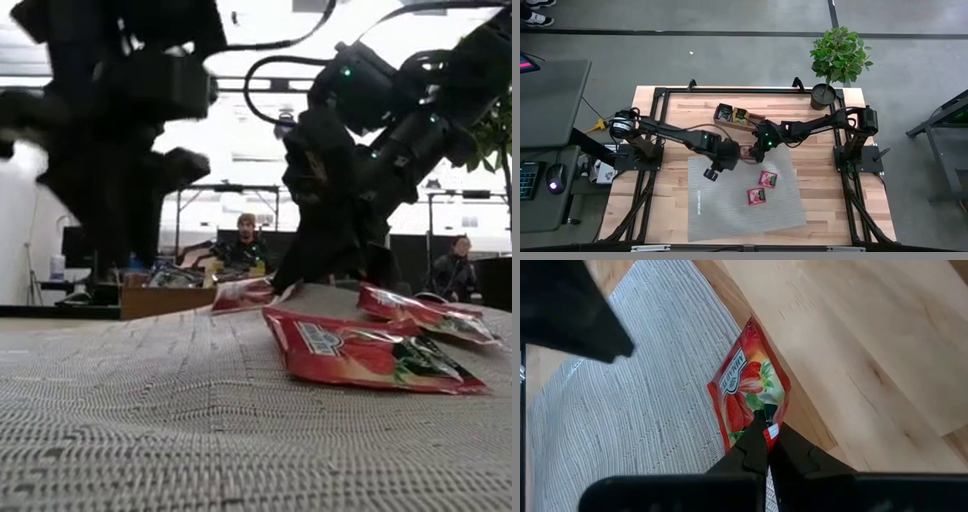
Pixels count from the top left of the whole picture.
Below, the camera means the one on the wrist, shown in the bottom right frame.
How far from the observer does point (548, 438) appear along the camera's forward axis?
1.069 feet

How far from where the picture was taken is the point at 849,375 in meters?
0.140

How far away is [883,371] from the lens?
0.431 feet

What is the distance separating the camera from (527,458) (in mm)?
343

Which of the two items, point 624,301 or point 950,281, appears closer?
point 950,281

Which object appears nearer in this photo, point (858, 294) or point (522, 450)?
point (858, 294)

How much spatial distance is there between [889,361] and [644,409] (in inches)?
8.43

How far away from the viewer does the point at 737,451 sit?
0.070 m

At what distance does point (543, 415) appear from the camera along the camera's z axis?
1.149ft

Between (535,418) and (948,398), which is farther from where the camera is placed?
(535,418)

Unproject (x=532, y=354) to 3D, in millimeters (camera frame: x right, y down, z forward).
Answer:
(-398, -59, 429)

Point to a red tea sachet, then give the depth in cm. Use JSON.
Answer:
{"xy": [747, 393], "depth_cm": 12.7}

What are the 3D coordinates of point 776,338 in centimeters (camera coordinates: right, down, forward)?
(2.5, -3.6, 17.2)

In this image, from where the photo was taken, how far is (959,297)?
0.121 m

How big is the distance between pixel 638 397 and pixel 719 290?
0.137 m

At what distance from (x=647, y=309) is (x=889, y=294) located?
0.240 meters

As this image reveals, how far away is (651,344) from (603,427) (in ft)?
0.371

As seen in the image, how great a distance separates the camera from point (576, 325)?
0.134m
